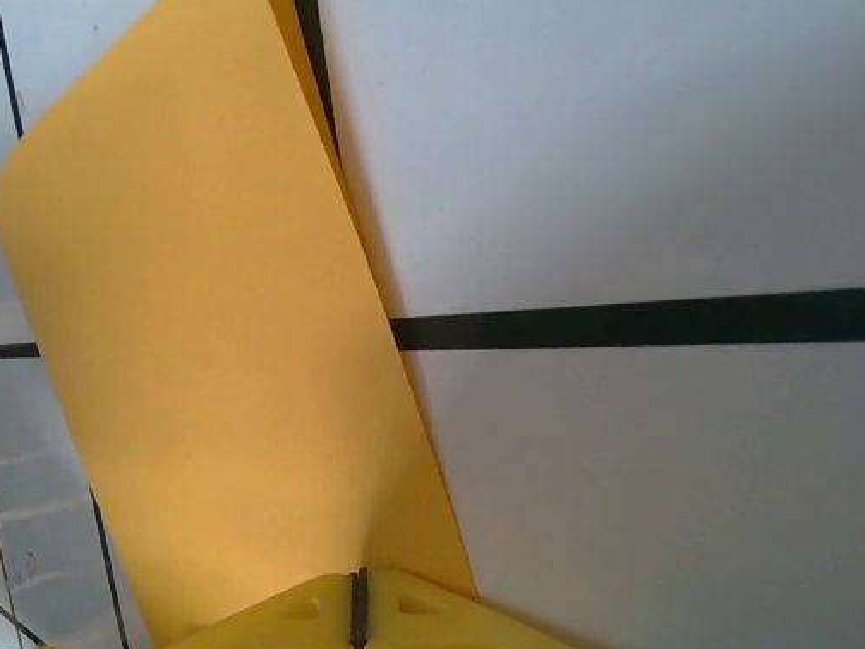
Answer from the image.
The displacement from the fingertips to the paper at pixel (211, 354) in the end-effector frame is 0.024 m left, 0.024 m up and 0.032 m forward.
